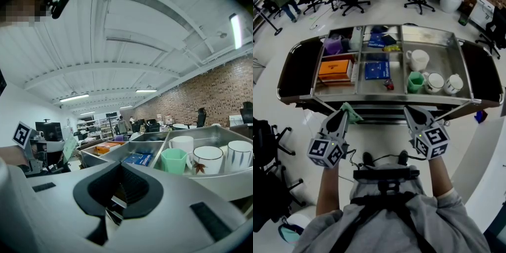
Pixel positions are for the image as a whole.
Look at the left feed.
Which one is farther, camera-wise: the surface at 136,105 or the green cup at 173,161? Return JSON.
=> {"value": "surface at 136,105"}
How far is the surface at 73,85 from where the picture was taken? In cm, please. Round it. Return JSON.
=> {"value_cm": 212}
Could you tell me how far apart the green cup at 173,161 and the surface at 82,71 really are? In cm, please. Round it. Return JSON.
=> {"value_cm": 230}
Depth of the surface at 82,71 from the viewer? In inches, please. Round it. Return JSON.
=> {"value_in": 56}
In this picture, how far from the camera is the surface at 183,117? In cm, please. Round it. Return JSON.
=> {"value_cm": 290}
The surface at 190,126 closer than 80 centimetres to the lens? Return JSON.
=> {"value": false}
